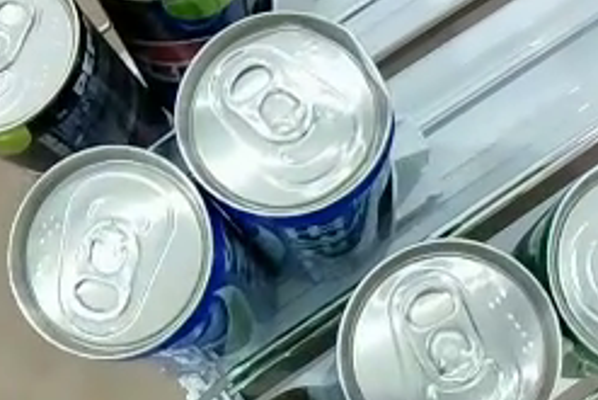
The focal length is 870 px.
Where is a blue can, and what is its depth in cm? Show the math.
Position in the image: (284, 117)
Opposite edges: (219, 203), (374, 64)
Size in the image = sqrt((374 - 219)**2 + (203 - 64)**2) = 208 px
True size ~ 5.0 cm
Distance from the camera = focal length * true size / size in the image = 870 * 5.0 / 208 = 20.9 cm
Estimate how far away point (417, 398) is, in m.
0.196
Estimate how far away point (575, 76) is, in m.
0.332
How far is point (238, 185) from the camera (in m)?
0.202
